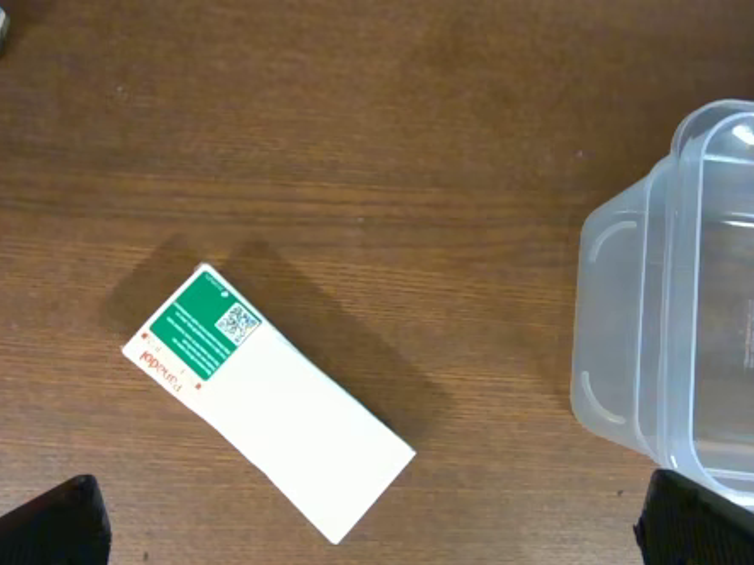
The container @ <746, 376> vs the green label, which is nearer the lens? Use a full sentence.

Looking at the container @ <746, 376> and the green label, what sits nearer the lens is the green label.

In this image, is the green label narrower than 2 cm? Yes or no?

No.

